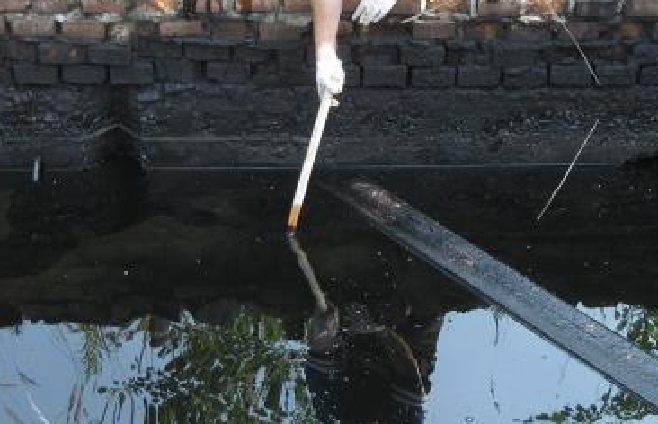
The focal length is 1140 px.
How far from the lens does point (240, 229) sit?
4.24m

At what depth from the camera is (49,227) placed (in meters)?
4.25

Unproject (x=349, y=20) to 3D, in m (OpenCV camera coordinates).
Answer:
(0.07, -0.69, 4.09)

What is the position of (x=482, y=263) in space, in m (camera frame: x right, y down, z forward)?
(0.53, 0.18, 3.91)

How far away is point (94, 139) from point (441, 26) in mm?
1435

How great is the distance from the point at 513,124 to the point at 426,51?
506 millimetres

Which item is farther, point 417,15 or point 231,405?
point 417,15

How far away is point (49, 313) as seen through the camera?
3890 millimetres

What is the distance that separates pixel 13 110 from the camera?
4372 millimetres

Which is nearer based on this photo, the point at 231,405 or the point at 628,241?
the point at 231,405

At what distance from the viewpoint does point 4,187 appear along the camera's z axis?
4445mm

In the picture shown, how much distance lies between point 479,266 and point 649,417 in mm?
808

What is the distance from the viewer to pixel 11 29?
4.12 meters

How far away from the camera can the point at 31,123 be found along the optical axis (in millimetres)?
4409

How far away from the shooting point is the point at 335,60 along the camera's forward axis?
3.82 metres

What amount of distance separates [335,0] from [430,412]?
54.4 inches

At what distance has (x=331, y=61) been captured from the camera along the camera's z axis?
3.80 metres

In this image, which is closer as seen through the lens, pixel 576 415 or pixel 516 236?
pixel 576 415

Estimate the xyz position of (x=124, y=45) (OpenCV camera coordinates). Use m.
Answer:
(-0.75, -0.61, 4.17)

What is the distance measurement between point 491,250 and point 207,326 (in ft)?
3.52

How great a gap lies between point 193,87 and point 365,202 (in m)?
0.79
